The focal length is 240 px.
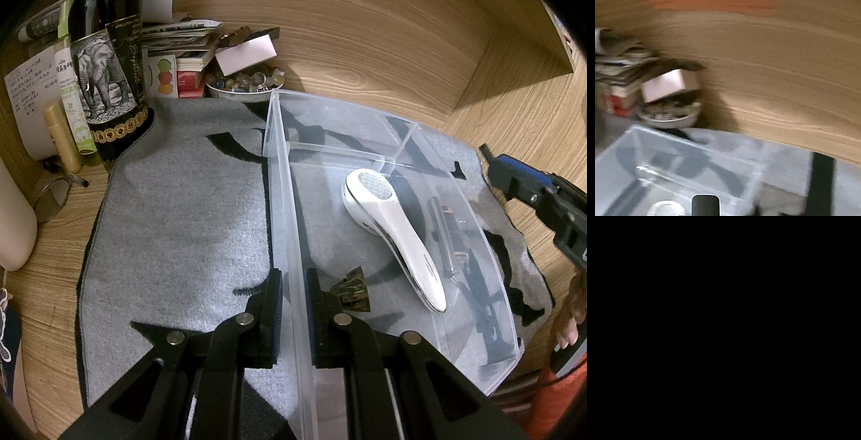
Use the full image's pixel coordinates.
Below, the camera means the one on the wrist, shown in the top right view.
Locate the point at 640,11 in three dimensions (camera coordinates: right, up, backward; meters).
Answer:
(-0.157, 0.192, -0.403)

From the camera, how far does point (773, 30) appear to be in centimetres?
35.1

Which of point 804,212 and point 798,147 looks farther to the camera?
point 798,147

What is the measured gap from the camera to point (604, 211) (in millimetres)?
238

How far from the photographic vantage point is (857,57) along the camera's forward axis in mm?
320

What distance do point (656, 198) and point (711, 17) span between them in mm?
289

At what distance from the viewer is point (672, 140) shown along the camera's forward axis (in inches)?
10.04

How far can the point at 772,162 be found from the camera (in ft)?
1.12

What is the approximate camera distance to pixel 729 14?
1.187ft

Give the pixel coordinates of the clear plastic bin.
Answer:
(597,189)

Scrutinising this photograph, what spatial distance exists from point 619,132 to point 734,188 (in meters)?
0.22

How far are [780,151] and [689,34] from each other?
0.814ft

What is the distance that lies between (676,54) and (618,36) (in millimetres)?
123

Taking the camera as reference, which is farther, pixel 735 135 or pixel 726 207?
pixel 735 135

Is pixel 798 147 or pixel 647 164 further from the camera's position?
pixel 798 147

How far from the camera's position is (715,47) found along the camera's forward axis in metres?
0.39

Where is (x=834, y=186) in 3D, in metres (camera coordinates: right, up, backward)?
(0.157, -0.106, -0.305)

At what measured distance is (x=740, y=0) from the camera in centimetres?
34.6
